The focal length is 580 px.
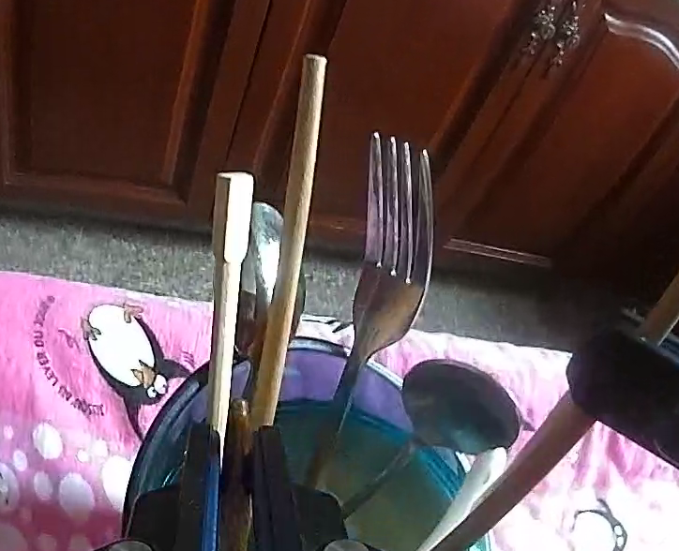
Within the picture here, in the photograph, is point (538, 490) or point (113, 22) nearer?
point (538, 490)

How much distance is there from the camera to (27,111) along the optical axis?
739 mm

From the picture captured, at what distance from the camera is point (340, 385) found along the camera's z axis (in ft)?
0.56

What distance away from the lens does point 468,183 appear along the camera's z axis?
3.264ft

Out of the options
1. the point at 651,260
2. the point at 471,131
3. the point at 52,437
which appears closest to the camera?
the point at 52,437

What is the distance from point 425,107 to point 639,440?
0.81 metres

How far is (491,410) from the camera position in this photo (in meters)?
0.16

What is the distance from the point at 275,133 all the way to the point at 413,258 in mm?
752

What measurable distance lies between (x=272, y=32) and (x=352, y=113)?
183 mm

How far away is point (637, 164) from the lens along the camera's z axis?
992 mm

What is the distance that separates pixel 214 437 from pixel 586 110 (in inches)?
37.32

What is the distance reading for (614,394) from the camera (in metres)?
0.10

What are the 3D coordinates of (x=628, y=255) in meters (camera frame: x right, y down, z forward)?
(0.670, -0.054, 1.214)

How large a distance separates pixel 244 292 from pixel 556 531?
11.14 inches

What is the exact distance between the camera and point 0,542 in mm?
190

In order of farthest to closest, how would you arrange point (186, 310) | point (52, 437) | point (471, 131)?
point (471, 131)
point (186, 310)
point (52, 437)

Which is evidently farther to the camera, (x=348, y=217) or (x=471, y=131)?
(x=348, y=217)

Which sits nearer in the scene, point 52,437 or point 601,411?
point 601,411

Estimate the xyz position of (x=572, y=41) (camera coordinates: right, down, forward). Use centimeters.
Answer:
(36.5, -35.1, 77.8)

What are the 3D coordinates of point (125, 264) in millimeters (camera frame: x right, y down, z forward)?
(-376, -22, 973)

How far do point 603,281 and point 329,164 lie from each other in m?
0.77

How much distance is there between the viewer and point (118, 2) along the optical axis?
64.5 centimetres

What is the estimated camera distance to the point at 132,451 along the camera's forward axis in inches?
9.34
